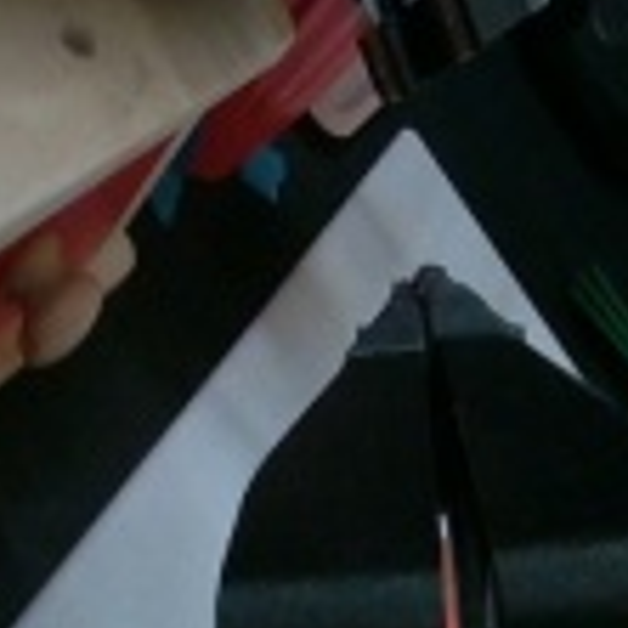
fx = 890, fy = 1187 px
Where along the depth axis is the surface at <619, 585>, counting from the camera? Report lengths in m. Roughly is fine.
0.07 m.
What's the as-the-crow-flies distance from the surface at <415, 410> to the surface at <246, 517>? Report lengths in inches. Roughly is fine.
1 in.
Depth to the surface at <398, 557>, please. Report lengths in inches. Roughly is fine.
3 in.
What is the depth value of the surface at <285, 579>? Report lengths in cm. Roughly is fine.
8 cm.
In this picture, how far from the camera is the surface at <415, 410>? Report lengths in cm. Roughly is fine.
10 cm.
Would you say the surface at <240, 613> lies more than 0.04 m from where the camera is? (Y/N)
Y.
